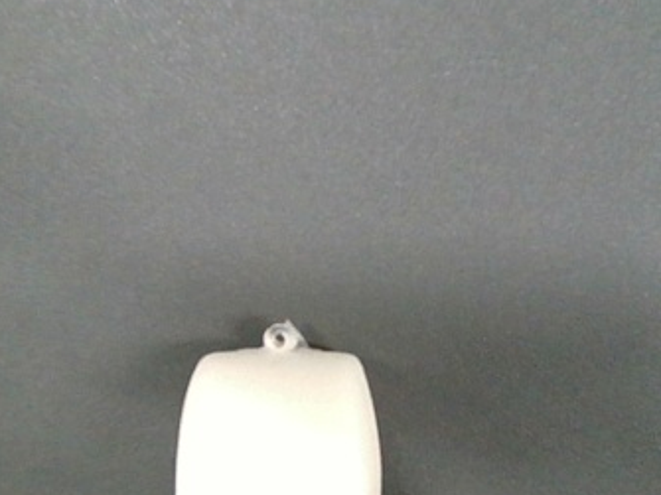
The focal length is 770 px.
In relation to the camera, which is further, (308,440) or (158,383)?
(158,383)

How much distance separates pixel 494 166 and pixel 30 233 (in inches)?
3.81

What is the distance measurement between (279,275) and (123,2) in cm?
6.2

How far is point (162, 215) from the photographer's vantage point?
0.16 meters

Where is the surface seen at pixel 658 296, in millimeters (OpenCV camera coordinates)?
(68, 10, 158)

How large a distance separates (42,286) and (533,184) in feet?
0.34

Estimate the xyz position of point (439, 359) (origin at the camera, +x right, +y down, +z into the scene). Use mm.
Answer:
(23, 24, 161)

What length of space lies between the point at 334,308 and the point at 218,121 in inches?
1.77

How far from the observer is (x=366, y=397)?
0.15 metres

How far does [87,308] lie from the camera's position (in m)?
0.16

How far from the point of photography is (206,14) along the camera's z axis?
153mm

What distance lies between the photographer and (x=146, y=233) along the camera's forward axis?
0.16m

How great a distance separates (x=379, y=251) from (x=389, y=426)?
0.126ft

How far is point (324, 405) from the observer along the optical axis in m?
0.14

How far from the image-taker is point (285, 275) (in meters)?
0.16

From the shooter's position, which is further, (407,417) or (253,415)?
(407,417)

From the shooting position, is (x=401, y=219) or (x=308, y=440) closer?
(x=308, y=440)

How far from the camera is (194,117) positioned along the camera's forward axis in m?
0.16

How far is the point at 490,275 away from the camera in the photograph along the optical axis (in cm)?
15.8

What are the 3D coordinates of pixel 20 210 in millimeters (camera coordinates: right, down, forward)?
(-64, -8, 160)

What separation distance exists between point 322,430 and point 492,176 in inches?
2.41
